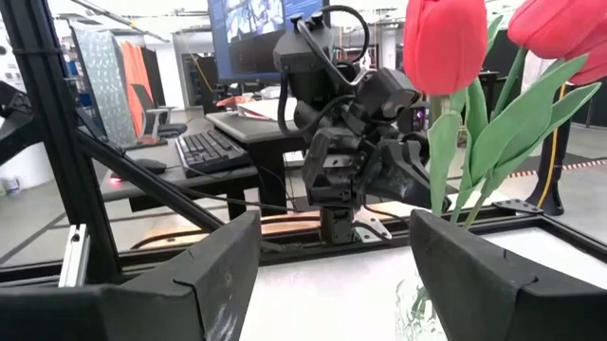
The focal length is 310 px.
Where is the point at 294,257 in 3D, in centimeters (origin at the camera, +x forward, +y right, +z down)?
(49.3, -2.1, 13.7)

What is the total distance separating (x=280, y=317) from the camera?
1.263 feet

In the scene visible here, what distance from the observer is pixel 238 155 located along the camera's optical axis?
2.473ft

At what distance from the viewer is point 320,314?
387mm

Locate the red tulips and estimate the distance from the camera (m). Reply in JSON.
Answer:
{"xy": [447, 42], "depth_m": 0.116}

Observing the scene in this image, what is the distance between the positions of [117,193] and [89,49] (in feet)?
11.890

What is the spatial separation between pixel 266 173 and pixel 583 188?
3.241 m

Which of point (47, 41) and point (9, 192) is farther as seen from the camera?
point (9, 192)

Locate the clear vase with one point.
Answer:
(414, 307)

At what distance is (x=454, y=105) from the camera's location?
148 mm

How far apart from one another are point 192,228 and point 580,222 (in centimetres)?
273.7

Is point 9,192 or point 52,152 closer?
point 52,152

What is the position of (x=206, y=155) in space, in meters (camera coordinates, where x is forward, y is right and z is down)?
(0.774, -0.256, -0.041)

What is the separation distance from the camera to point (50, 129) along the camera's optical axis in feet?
1.224

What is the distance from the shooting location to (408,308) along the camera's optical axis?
11.18 inches

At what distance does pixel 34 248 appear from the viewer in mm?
2203

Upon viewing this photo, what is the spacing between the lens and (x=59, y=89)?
1.196 ft

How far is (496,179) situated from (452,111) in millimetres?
96

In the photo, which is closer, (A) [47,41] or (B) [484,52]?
(B) [484,52]
